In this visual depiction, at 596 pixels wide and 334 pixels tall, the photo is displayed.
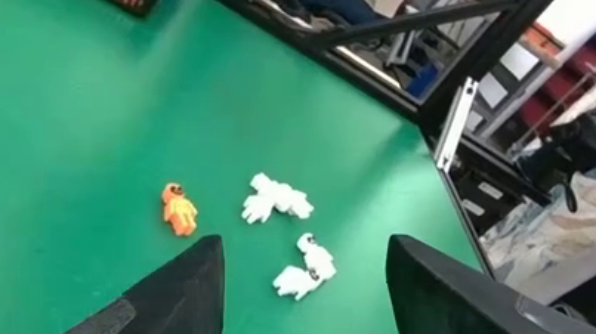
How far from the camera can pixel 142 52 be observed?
0.450m

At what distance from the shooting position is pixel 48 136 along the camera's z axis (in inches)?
11.46

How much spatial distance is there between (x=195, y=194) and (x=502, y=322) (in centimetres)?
28.9

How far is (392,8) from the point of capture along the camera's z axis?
2.130 meters

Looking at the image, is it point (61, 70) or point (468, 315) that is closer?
point (468, 315)

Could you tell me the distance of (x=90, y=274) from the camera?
237 millimetres

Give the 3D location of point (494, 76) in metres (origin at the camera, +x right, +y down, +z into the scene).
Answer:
(1.377, -0.640, 3.492)

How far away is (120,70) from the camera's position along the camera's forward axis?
1.317 ft

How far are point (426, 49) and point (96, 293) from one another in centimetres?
345.9

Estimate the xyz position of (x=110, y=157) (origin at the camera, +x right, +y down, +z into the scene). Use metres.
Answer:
(-0.126, -0.006, 0.313)

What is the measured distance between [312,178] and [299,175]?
19 millimetres

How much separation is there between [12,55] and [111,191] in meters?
0.136

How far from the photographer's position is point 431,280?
8.4 cm

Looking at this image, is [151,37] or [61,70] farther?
[151,37]

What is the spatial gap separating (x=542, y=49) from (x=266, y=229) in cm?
322.3

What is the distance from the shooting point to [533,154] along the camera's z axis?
83.9cm

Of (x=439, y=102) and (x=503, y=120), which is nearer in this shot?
(x=439, y=102)

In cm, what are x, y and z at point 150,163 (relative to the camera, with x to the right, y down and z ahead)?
(-10.5, -0.3, 33.3)

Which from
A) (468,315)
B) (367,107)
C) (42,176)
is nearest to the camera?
(468,315)

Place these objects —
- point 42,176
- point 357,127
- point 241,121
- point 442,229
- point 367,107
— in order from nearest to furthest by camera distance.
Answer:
point 42,176 → point 241,121 → point 442,229 → point 357,127 → point 367,107

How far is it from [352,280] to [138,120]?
207 mm

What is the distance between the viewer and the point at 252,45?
2.112 feet

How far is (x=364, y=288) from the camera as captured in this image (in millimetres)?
376
